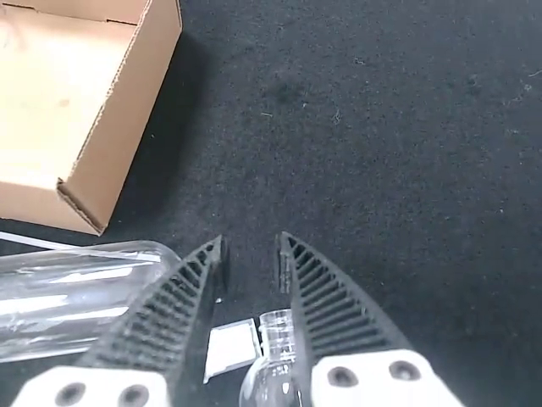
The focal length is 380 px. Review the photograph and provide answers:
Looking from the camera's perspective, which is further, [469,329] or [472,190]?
[472,190]

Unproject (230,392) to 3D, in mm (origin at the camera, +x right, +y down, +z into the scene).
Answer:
(-15, 82, 164)

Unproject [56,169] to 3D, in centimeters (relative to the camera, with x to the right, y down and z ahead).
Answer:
(-11.3, -1.6, 20.9)

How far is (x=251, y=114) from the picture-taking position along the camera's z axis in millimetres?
231

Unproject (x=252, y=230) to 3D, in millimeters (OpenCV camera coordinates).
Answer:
(-7, 16, 198)

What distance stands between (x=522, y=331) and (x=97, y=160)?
0.209 metres

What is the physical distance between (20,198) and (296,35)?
19.4cm

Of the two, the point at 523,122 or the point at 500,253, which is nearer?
the point at 500,253

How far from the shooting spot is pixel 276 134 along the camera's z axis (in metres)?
0.225

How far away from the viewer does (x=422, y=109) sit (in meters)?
0.236

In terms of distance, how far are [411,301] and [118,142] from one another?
0.527 feet

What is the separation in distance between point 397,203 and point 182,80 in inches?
5.88

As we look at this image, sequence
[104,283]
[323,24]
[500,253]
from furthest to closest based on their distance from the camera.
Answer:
[323,24] → [500,253] → [104,283]

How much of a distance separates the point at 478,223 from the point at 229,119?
148mm

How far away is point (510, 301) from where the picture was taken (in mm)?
185

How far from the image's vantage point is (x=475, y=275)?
0.191 m

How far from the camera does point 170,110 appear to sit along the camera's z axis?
0.758ft

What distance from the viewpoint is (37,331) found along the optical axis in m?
0.163

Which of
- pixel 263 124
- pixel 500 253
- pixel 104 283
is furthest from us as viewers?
pixel 263 124

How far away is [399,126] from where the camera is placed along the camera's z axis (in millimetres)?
230

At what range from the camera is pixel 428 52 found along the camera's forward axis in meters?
0.258

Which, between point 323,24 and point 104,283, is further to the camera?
point 323,24

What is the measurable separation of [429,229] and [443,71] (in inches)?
4.48
